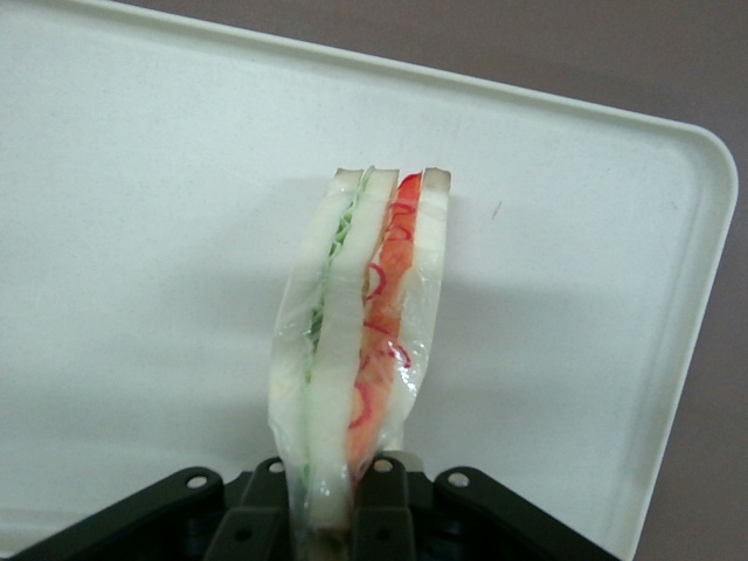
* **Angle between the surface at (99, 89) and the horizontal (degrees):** 0 deg
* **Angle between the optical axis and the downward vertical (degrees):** 8 deg
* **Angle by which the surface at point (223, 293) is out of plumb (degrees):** 87 deg
